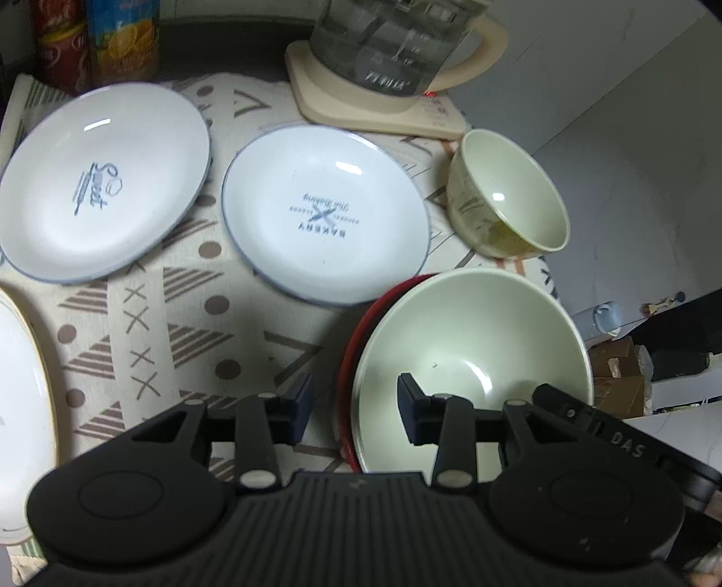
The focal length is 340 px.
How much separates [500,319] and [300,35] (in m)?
0.41

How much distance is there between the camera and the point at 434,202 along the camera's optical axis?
0.34m

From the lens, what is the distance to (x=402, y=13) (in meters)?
0.21

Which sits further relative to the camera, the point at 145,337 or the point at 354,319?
the point at 354,319

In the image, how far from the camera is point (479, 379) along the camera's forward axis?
0.21 meters

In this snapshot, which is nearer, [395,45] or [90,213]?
[90,213]

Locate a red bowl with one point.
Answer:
(361,334)

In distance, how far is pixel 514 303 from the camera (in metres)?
0.19

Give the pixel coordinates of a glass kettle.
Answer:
[387,40]

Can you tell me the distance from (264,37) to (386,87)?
0.18 meters

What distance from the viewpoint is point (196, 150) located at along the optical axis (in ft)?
0.74

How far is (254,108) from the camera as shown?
28.6 cm

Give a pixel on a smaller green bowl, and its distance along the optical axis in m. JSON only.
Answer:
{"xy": [507, 193], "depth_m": 0.362}

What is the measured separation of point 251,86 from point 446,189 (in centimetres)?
23.9

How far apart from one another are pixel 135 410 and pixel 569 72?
0.91 m

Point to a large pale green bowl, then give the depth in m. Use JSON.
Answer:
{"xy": [469, 342], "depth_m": 0.209}

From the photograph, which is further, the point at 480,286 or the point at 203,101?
the point at 203,101

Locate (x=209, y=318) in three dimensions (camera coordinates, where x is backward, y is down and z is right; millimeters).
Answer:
(-221, 13, -104)

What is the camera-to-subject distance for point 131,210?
8.64 inches

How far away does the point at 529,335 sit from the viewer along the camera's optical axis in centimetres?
19.3

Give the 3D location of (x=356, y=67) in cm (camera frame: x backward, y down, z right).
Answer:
(-26.7, -22.5, 0.0)
